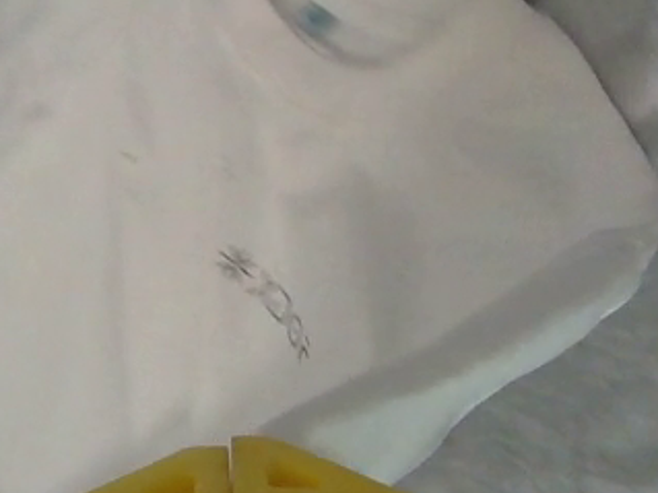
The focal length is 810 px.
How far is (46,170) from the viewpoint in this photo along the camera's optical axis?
50.3cm

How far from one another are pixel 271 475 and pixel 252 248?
1.072 feet

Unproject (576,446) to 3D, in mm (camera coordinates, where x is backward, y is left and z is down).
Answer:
(-327, -92, 75)

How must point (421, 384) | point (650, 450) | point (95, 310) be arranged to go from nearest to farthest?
1. point (650, 450)
2. point (421, 384)
3. point (95, 310)

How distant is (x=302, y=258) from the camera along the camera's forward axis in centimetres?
39.2

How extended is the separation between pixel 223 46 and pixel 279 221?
0.326ft

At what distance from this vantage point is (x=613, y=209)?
316 millimetres

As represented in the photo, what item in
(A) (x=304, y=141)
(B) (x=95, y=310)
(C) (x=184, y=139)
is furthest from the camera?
(B) (x=95, y=310)

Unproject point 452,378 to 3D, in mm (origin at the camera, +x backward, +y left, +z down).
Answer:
(-339, -48, 52)

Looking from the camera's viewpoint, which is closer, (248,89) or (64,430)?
(248,89)

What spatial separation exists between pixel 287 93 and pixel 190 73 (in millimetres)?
68

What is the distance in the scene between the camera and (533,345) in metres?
0.33

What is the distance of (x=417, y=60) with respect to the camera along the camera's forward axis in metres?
0.35

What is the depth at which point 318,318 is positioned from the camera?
1.274 ft

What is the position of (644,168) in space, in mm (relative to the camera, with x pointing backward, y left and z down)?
(-309, -114, -29)

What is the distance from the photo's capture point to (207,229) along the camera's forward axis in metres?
0.43

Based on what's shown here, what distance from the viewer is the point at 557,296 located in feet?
1.06

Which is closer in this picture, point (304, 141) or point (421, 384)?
point (421, 384)

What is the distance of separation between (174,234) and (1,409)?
20.7 centimetres

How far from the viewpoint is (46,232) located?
1.658 ft

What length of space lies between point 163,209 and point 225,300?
2.58 inches

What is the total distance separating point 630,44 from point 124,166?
0.913ft

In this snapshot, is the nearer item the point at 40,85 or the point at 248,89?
the point at 248,89
